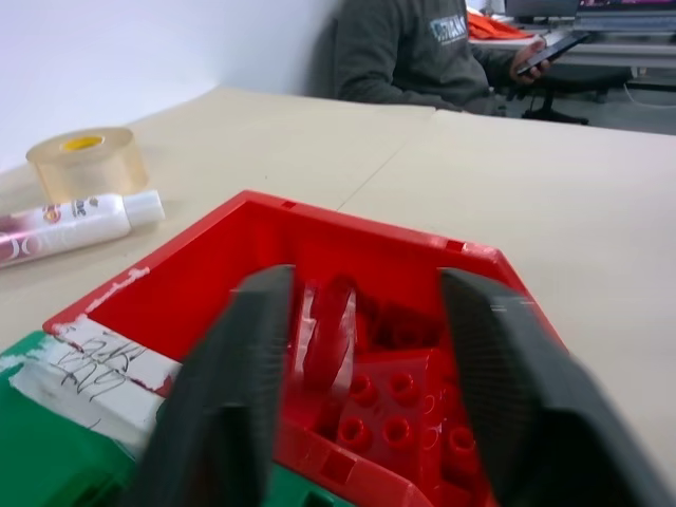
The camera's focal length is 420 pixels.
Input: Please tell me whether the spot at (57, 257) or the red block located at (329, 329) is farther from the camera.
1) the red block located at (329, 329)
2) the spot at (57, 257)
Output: 2) the spot at (57, 257)
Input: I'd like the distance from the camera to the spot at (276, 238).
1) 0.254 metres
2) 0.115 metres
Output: 1) 0.254 metres
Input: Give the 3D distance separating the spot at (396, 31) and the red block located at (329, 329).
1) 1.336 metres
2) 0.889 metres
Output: 2) 0.889 metres
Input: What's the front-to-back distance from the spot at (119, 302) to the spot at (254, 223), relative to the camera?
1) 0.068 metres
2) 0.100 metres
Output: 1) 0.068 metres
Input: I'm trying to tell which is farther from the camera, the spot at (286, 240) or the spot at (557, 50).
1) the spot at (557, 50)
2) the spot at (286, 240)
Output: 1) the spot at (557, 50)
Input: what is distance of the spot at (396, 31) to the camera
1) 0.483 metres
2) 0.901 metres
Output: 2) 0.901 metres
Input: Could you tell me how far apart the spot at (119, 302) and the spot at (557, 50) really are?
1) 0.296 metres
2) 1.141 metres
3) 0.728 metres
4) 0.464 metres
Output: 2) 1.141 metres
